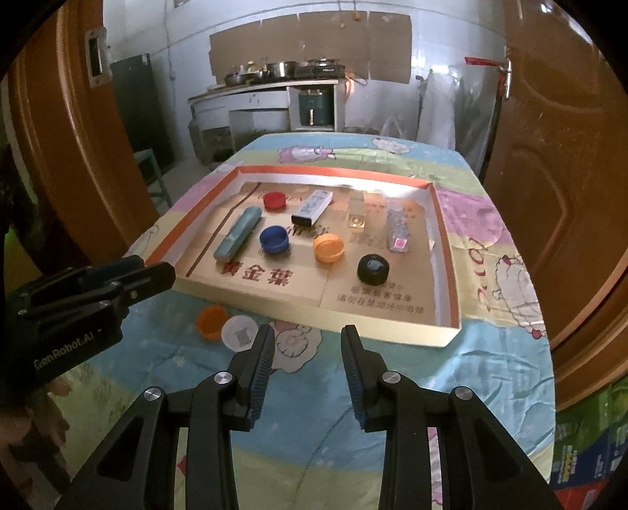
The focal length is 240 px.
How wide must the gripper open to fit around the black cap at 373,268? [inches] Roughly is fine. 1
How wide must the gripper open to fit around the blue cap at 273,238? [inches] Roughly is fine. 1
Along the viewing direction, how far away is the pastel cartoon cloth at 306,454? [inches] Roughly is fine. 5
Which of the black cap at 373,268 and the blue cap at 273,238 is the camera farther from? blue cap
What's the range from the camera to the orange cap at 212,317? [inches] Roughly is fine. 8
